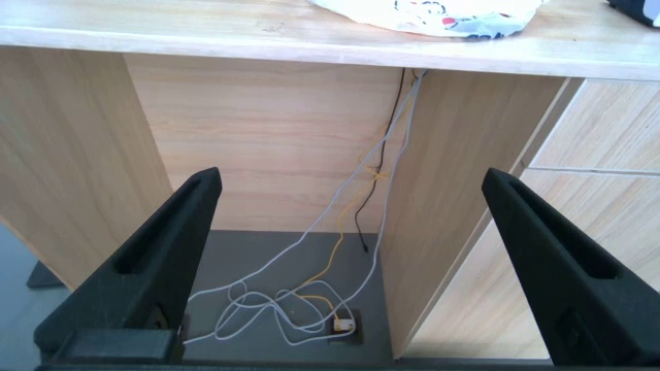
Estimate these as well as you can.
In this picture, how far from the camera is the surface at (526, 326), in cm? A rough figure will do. 82
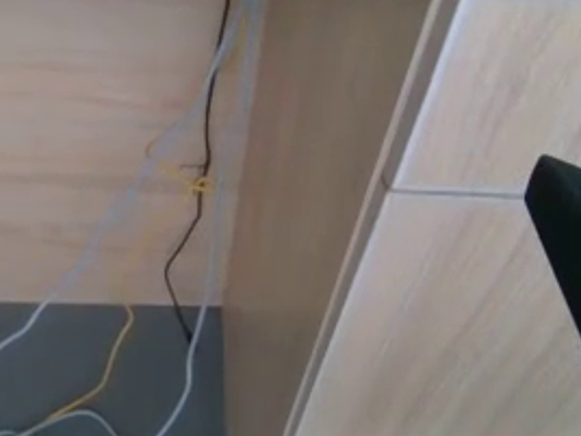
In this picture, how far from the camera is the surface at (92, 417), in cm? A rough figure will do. 112
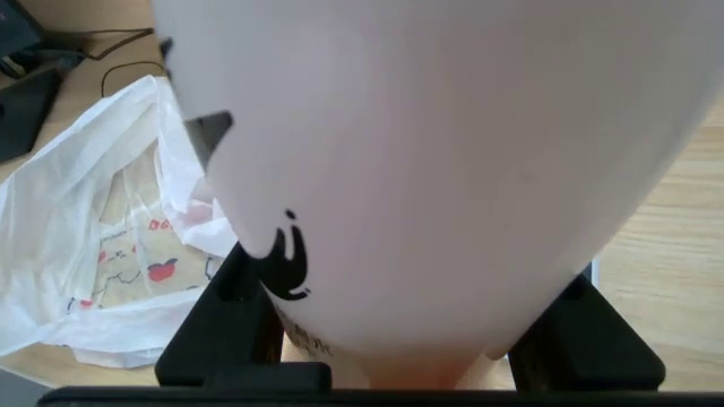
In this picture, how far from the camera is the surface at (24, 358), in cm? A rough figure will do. 38
